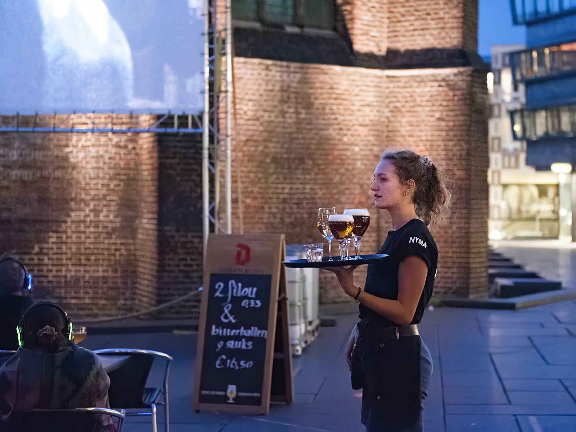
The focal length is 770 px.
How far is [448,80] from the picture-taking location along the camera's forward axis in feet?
38.9

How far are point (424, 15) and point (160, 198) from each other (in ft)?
16.8

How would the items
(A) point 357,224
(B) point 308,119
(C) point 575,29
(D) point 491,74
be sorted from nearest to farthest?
(A) point 357,224, (B) point 308,119, (C) point 575,29, (D) point 491,74

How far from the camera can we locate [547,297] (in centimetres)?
1275

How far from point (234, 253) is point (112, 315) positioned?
460 centimetres

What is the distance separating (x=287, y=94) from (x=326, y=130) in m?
0.81

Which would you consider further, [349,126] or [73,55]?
[349,126]

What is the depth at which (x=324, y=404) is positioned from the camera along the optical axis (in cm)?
640

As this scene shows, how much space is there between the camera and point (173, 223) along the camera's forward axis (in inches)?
401

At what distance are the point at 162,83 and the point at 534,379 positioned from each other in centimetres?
563

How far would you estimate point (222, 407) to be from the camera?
234 inches

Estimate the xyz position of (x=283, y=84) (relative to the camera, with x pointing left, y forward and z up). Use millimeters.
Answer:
(61, 11072, 1907)

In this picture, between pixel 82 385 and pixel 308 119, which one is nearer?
pixel 82 385

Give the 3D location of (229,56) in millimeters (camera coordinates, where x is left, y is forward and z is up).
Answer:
(695, 9143, 1903)

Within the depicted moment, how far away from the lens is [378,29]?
1197 centimetres

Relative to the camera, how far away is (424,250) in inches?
112

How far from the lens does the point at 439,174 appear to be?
3061 millimetres

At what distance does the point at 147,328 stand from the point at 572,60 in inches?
1135

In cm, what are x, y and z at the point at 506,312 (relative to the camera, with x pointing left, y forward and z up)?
(-334, 1164, -147)

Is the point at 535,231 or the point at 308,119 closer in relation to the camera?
the point at 308,119

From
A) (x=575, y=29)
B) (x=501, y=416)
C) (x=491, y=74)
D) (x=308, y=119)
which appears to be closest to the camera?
(x=501, y=416)

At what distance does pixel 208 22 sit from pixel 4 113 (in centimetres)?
291

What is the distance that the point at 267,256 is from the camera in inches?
240
